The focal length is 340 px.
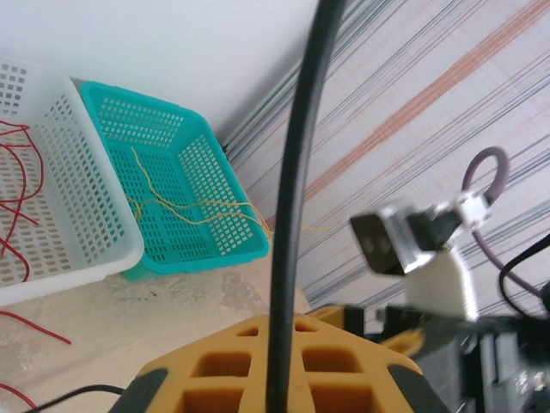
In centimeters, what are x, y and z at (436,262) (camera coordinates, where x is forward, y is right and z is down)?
(18.9, 9.3, 3.3)

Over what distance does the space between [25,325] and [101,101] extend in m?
0.362

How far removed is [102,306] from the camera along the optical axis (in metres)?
0.451

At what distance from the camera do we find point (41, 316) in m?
0.395

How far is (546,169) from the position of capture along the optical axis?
23.14 inches

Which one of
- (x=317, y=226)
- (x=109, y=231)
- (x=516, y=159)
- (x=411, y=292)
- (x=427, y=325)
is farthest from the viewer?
(x=317, y=226)

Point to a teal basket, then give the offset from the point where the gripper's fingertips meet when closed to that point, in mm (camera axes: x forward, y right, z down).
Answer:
(210,249), offset (557, -118, 54)

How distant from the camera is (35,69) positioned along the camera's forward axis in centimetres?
48.0

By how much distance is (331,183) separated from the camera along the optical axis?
0.814 m

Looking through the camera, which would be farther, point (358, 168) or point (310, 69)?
point (358, 168)

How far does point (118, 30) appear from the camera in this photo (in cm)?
58.1

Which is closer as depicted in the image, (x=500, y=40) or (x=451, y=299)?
(x=451, y=299)

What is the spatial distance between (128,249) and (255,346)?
38.0cm

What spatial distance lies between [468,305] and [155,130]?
63.9 centimetres

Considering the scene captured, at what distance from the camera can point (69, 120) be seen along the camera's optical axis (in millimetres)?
485

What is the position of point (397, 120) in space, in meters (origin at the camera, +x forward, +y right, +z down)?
(0.725, 0.273, -0.183)

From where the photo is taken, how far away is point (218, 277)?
0.631 metres

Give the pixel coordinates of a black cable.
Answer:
[292,197]

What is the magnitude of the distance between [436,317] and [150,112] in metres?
0.610
